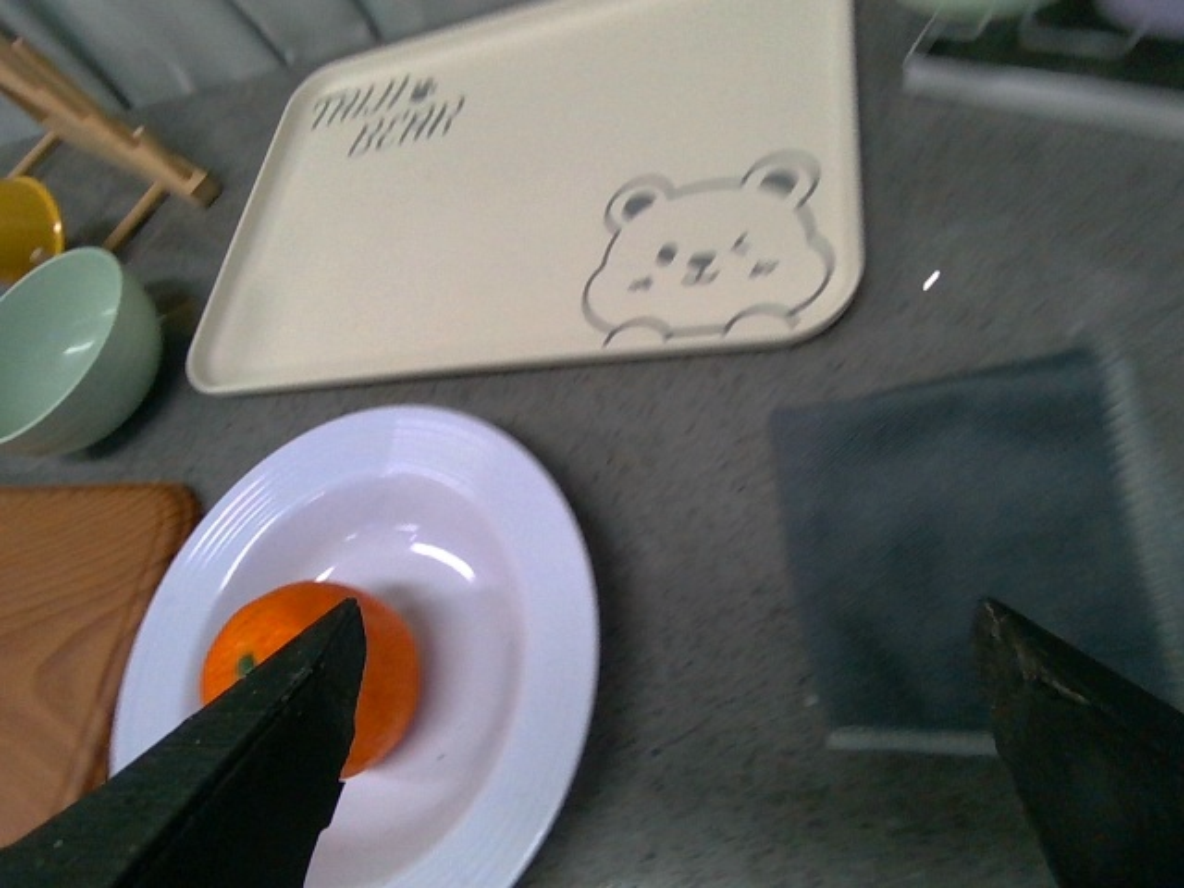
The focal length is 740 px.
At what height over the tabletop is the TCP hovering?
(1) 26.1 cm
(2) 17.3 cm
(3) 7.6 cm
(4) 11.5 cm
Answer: 2
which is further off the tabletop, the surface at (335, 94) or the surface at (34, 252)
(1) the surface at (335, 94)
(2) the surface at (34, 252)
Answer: 2
